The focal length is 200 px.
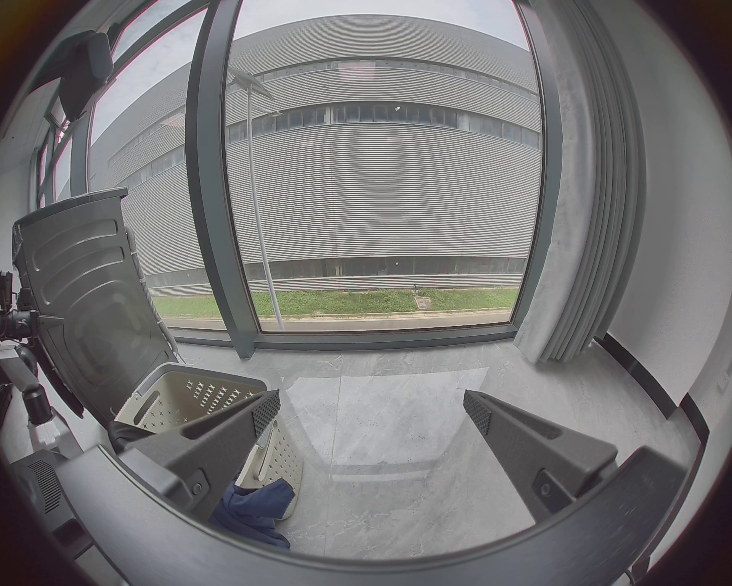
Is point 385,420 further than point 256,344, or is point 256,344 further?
point 256,344

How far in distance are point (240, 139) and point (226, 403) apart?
0.938 m

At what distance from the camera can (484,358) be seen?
2.752ft

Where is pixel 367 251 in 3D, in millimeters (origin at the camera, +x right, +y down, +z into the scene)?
(4, -175, 826)

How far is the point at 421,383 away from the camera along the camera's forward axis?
29.51 inches

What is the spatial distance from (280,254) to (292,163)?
0.380m

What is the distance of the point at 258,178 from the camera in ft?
2.221

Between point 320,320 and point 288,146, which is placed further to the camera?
point 320,320

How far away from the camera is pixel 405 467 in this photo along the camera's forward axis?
460 mm

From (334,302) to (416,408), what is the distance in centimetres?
57.5

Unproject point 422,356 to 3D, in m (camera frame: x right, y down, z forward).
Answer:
(0.263, 0.299, 0.889)

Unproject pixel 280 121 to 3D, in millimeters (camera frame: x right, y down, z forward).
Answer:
(-331, -657, 577)

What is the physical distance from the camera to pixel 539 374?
69.6cm

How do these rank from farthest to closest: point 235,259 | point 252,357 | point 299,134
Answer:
point 252,357 > point 235,259 > point 299,134

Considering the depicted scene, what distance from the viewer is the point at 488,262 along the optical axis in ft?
2.800

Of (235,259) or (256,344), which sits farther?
(256,344)

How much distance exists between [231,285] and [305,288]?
1.081 feet

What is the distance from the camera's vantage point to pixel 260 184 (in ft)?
2.254

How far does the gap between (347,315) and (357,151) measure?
717 mm

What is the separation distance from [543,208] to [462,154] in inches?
18.84

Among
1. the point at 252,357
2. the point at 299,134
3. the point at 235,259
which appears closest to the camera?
the point at 299,134

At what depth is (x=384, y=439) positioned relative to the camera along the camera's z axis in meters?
0.547

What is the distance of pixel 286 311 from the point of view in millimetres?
948
